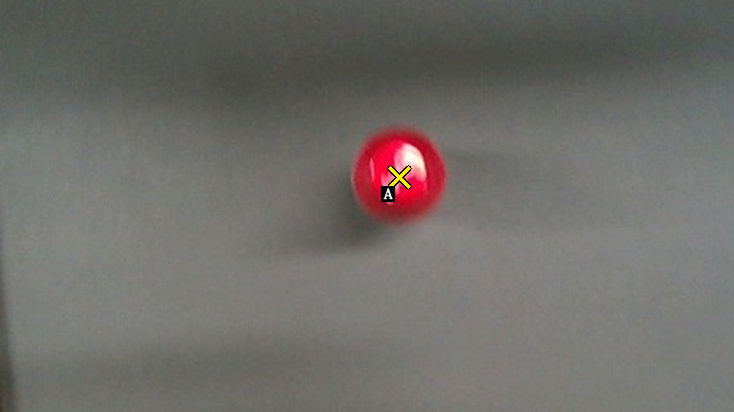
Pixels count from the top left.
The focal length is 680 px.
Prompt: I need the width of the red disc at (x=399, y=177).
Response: About 4.5 cm.

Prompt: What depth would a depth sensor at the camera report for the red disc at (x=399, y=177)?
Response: About 30.8 cm.

